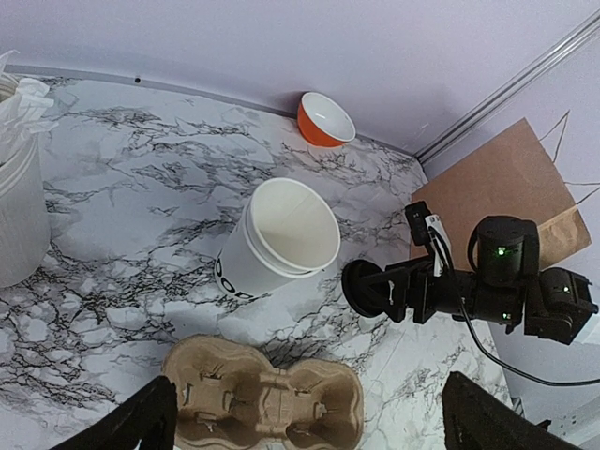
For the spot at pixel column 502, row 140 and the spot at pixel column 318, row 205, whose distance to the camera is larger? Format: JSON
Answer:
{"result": "spot at pixel column 502, row 140"}
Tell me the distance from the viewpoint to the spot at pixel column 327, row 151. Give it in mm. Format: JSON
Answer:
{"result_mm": 577}
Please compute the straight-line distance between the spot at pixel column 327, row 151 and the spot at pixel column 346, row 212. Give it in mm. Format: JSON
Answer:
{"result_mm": 133}
